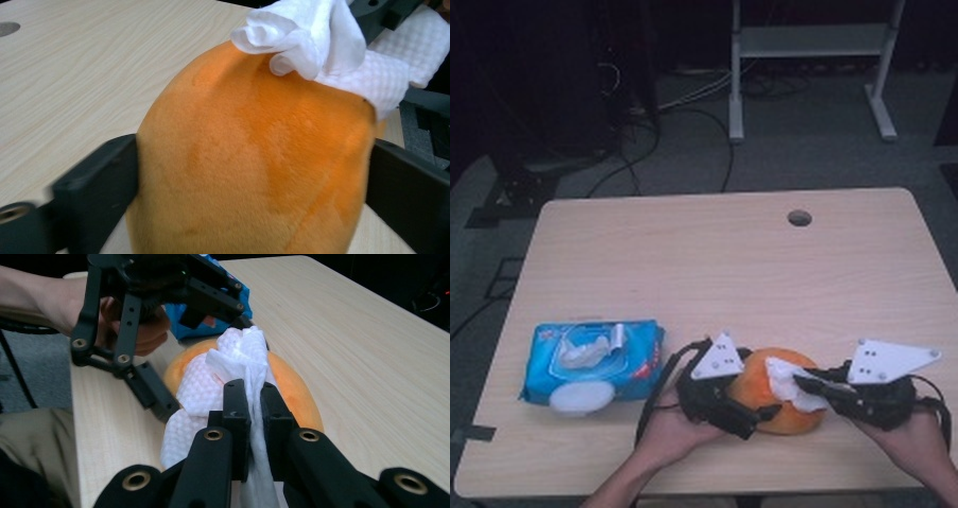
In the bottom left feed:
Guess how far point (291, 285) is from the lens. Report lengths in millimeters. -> 497 mm
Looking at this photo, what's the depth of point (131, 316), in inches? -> 5.8 in
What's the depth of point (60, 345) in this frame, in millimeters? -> 1236 mm
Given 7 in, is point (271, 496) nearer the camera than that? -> Yes
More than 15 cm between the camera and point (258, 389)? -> No
